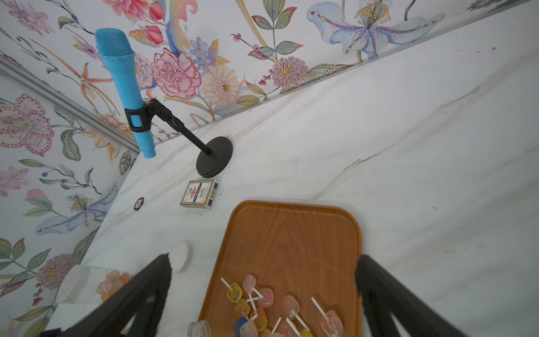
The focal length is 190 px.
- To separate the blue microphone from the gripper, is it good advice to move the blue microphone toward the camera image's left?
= yes
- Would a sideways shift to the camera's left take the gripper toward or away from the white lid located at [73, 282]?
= toward
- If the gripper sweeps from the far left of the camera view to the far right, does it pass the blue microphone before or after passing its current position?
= before
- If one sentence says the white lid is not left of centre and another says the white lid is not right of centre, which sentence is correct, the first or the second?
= the second
